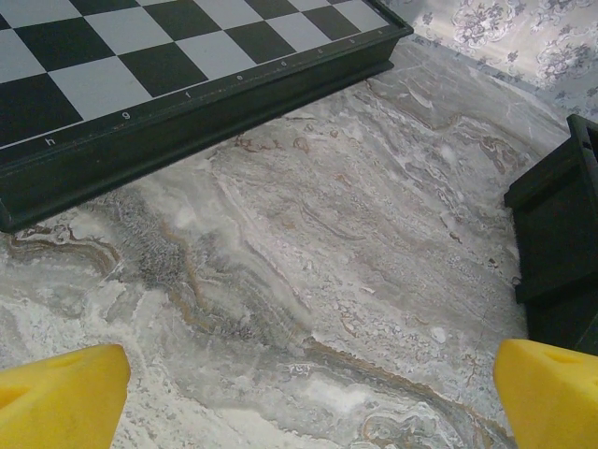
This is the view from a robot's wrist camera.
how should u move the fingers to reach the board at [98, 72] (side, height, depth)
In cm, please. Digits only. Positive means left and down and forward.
12.3, -6.1, 16.0
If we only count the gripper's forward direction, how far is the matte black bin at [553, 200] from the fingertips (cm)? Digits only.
18.8
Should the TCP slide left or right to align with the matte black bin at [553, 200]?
right
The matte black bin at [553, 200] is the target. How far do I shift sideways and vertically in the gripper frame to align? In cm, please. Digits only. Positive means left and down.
-18.5, 3.0
